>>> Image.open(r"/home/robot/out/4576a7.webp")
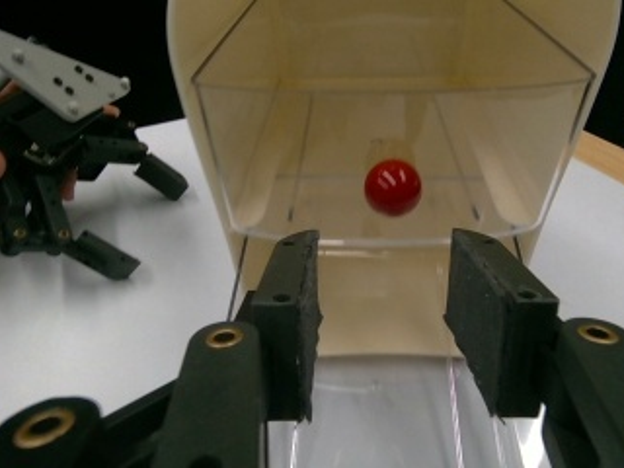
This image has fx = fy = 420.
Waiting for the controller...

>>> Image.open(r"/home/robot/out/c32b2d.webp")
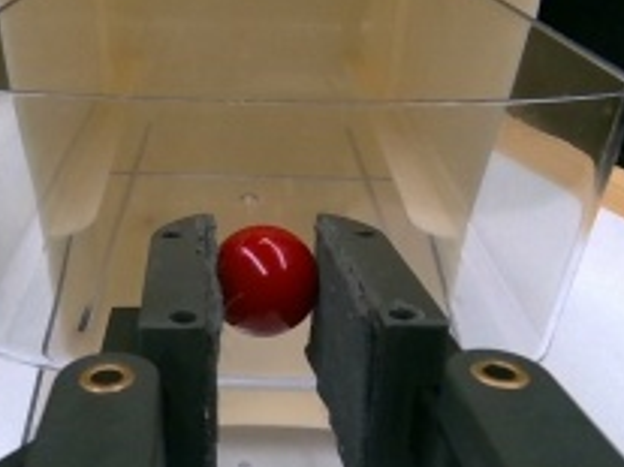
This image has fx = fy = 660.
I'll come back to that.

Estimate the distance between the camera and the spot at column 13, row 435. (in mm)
About 244 millimetres
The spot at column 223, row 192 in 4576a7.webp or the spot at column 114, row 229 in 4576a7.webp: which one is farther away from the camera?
The spot at column 114, row 229 in 4576a7.webp
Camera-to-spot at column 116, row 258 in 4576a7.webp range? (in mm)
About 281 millimetres
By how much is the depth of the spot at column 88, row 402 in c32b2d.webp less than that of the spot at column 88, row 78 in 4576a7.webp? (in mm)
211 millimetres
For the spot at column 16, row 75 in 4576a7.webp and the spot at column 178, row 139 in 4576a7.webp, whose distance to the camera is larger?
The spot at column 178, row 139 in 4576a7.webp
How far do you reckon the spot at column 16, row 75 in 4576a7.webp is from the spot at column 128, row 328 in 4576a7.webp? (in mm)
About 152 millimetres
